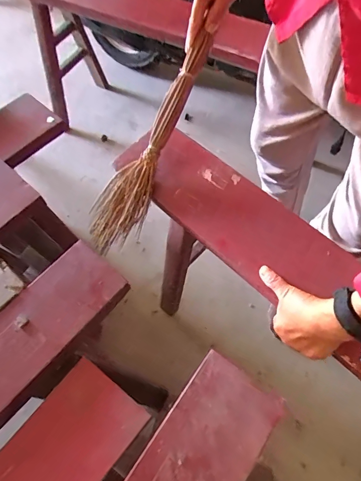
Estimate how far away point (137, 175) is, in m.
0.58
